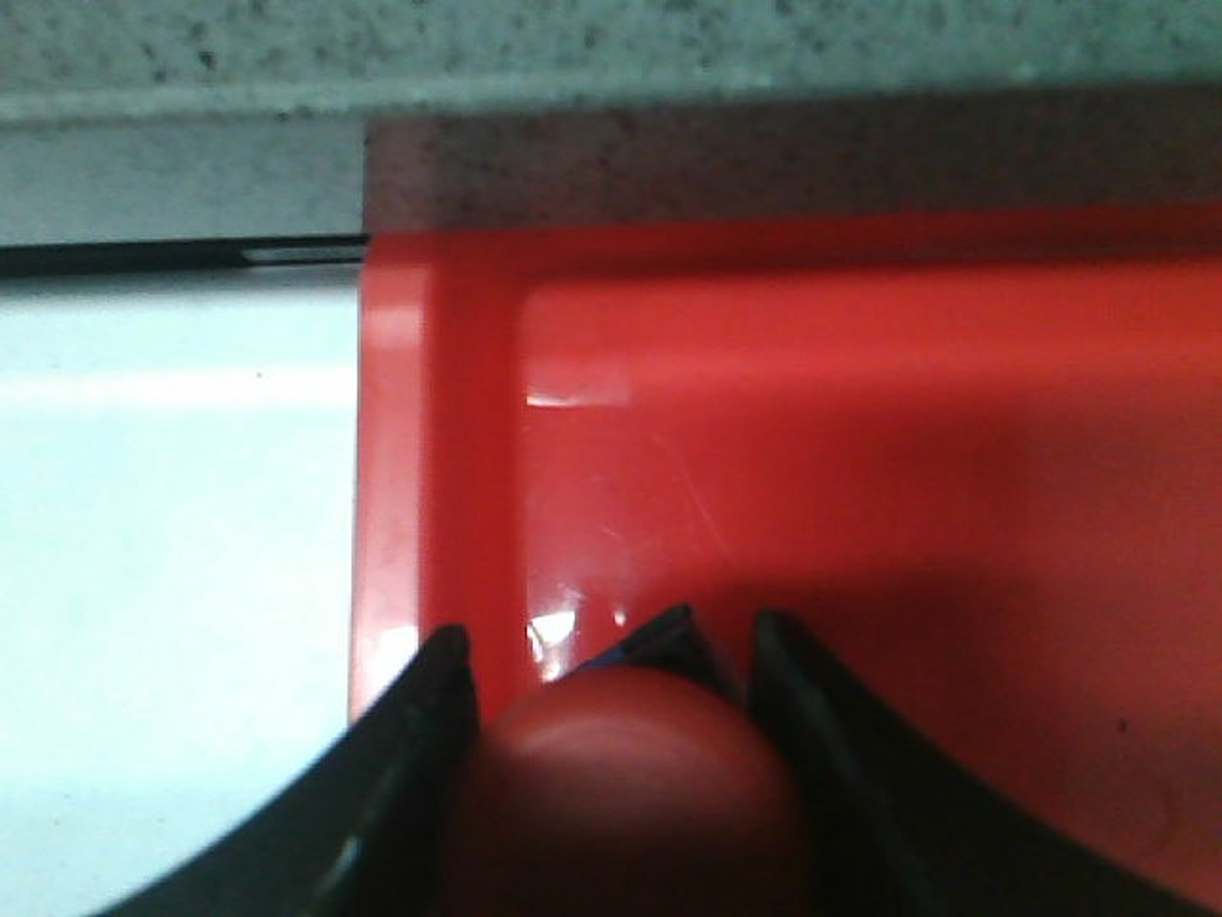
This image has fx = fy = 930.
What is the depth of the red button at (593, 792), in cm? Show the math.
Actual size: about 3.2 cm
Endpoints: (461, 792), (793, 792)
Apparent size = 793 - 461 = 332 px
Depth = focal length * actual size / apparent size = 930 * 3.2 / 332 = 9.0 cm
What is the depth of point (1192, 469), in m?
0.184
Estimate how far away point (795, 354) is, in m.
0.192
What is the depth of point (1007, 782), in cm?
17.7
